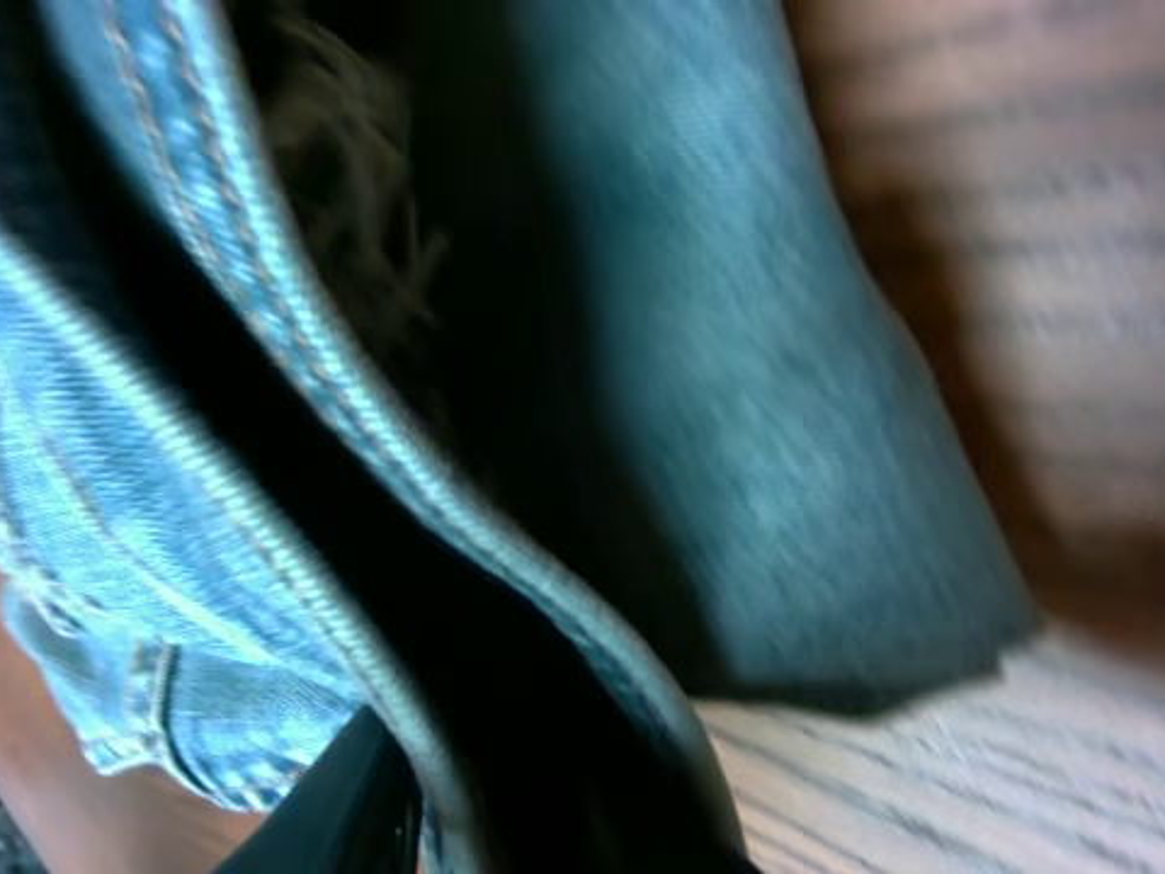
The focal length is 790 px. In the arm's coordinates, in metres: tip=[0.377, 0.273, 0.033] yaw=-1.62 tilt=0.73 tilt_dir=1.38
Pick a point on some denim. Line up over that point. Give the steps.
Denim: at (819, 525)
Spot straight below the gripper: (666, 586)
Error right in the image ≈ 0.028 m
Error up in the image ≈ 0.026 m
Image right, in the arm's axes = (cos(yaw), sin(yaw)) = (cos(-1.62), sin(-1.62)) = (-0.049, -0.999)
Image up, in the arm's axes = (-sin(yaw), cos(yaw)) = (0.999, -0.049)
Move = error right · image right + error up · image up = 0.028 · (-0.049, -0.999) + 0.026 · (0.999, -0.049) = (0.025, -0.029) m
New position = tip + move = (0.377, 0.273) + (0.025, -0.029) = (0.402, 0.244) m
Distance to move = √(0.025² + (-0.029)²) = 0.038 m
Lined up to begin with (within 0.02 m)? 0.038 ≥ 0.02, so no
